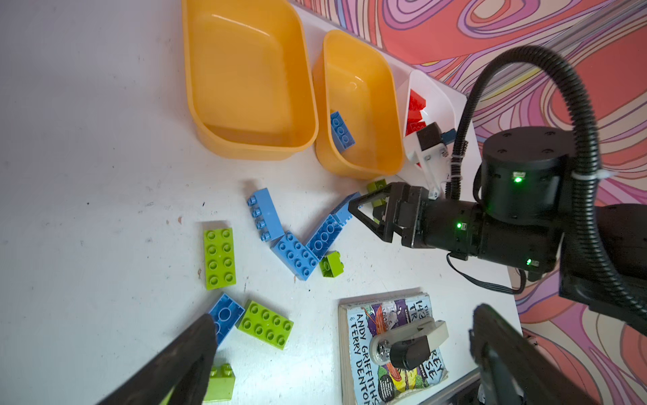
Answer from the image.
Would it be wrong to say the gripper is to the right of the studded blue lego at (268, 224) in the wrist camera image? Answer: no
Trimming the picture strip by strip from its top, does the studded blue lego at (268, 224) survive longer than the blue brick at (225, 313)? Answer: no
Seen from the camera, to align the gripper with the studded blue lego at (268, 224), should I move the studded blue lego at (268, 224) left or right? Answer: right
